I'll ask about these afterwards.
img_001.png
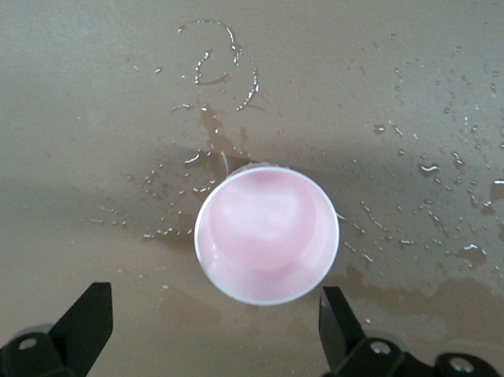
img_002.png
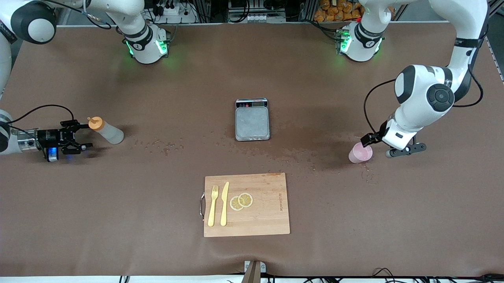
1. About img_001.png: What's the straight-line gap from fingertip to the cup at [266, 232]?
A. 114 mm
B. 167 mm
A
